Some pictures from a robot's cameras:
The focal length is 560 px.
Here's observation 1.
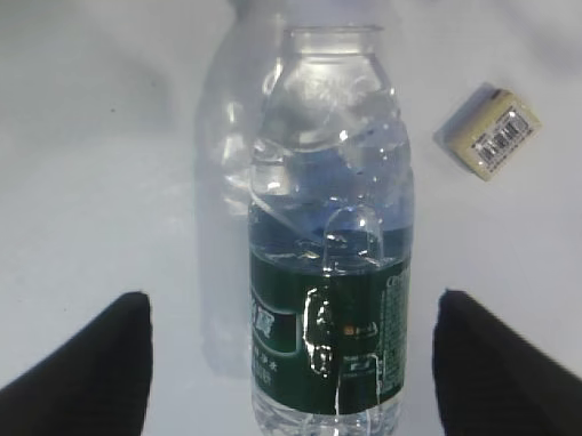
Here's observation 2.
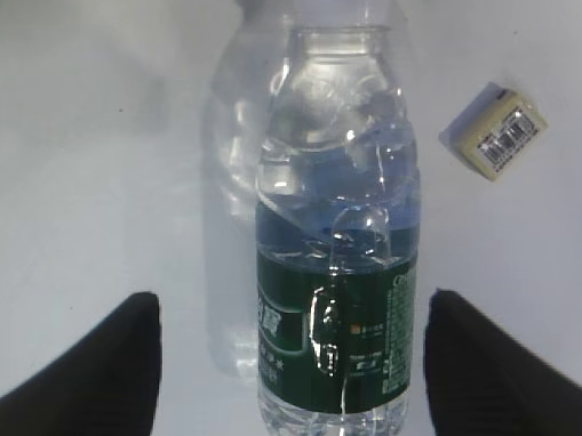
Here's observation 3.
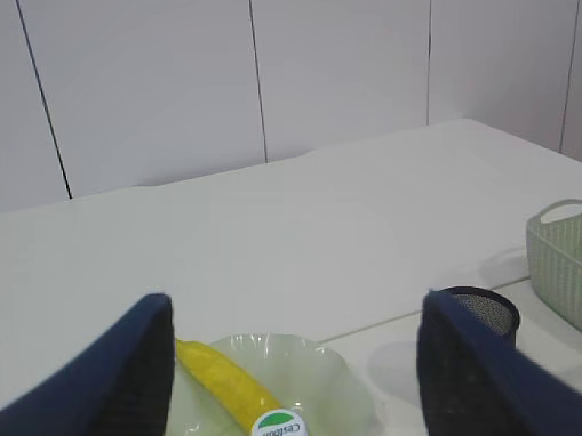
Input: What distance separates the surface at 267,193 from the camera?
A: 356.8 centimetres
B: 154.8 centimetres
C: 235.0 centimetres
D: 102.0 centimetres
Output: D
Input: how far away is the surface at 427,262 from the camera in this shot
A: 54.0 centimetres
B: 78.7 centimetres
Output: B
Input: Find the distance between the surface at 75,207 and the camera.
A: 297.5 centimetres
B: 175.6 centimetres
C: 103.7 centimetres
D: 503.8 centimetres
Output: C
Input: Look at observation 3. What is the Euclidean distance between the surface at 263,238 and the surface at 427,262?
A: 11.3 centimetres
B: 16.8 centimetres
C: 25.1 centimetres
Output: C
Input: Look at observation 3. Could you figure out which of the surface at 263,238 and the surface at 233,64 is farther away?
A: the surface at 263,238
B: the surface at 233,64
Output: B
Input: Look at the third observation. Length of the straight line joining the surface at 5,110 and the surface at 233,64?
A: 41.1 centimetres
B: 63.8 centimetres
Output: A
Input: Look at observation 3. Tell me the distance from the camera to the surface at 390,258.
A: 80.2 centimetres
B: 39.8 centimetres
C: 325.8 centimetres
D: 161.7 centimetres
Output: A
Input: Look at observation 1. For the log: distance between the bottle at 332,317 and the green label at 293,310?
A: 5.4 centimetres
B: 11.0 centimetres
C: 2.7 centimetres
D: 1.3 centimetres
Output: D
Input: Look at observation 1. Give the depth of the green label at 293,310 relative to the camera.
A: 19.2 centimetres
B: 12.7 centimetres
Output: A
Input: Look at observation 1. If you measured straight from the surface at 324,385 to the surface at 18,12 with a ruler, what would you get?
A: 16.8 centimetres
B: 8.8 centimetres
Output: A
